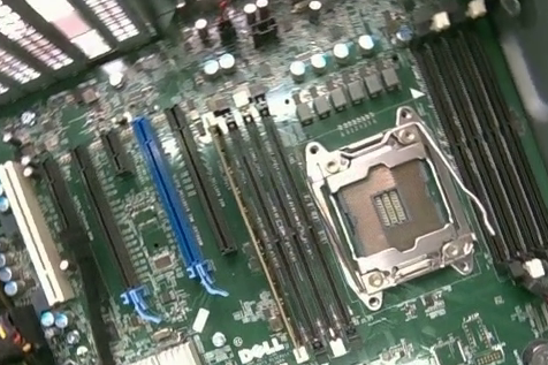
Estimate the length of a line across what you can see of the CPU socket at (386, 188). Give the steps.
True span ≈ 8.3 cm
Edges: (367, 139), (420, 275)
Span in the image = sqrt((420 - 367)^2 + (275 - 139)^2) = 146 px
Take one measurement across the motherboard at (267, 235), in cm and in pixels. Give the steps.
True span ≈ 30.7 cm
Edges: (40, 320), (532, 137)
Span in the image = sqrt((532 - 40)^2 + (320 - 137)^2) = 525 px
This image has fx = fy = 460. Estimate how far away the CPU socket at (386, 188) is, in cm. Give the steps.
Depth = focal length * true span / span in the image = 460 * 8.3 / 146 = 26.2 cm
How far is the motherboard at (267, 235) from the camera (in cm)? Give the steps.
Depth = focal length * true span / span in the image = 460 * 30.7 / 525 = 26.9 cm
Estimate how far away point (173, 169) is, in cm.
26.9
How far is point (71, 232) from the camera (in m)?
0.249
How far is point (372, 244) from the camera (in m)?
0.261
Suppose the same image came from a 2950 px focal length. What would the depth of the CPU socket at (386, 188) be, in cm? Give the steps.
Depth = focal length * true span / span in the image = 2950 * 8.3 / 146 = 167.7 cm
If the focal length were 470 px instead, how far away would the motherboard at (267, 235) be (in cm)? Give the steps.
Depth = focal length * true span / span in the image = 470 * 30.7 / 525 = 27.5 cm
